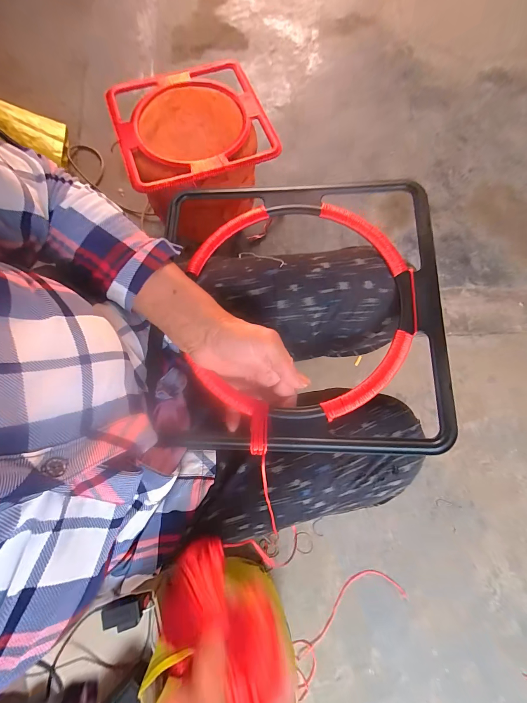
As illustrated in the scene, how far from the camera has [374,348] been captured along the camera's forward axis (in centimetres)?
39.6

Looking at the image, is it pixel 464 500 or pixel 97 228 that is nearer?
pixel 97 228

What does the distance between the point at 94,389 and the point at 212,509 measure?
0.179 meters

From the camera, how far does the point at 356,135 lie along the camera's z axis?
1.023m

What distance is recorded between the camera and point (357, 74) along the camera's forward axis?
1034 mm

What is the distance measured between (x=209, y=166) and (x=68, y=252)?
451 millimetres

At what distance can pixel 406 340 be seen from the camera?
30.3cm

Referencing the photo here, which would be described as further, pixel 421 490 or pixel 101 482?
pixel 421 490

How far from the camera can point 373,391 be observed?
0.295m

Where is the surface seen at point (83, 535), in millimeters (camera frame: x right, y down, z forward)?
(-135, 138, 212)

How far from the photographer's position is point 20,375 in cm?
18.0

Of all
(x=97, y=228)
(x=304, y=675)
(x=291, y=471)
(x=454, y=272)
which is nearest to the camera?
(x=97, y=228)

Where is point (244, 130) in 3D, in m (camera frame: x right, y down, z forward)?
(-0.042, -0.488, 0.620)

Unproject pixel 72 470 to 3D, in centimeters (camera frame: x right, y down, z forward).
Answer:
(-13.2, 8.3, 19.6)

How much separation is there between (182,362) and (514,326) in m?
0.927

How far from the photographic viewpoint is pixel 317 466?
318mm

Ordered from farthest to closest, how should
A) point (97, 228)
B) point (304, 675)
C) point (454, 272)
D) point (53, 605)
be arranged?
point (454, 272)
point (304, 675)
point (97, 228)
point (53, 605)

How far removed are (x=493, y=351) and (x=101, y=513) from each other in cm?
96.1

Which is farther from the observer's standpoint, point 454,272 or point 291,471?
point 454,272

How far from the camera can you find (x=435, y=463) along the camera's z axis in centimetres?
72.2

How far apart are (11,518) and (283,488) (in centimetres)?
23.0

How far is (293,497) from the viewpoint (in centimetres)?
31.2

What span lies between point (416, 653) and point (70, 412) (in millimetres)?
880
